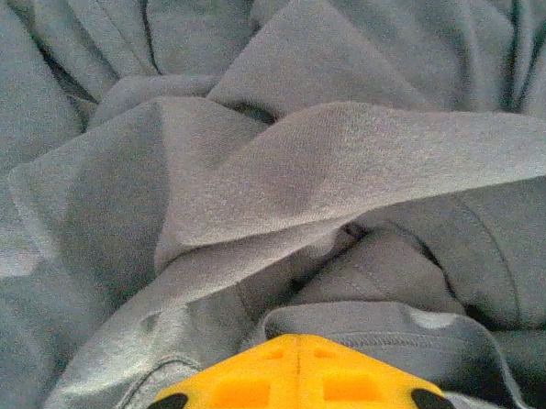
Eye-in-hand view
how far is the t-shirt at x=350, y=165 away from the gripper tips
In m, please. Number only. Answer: 0.051
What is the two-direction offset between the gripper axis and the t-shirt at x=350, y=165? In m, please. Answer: right by 0.013, up by 0.044
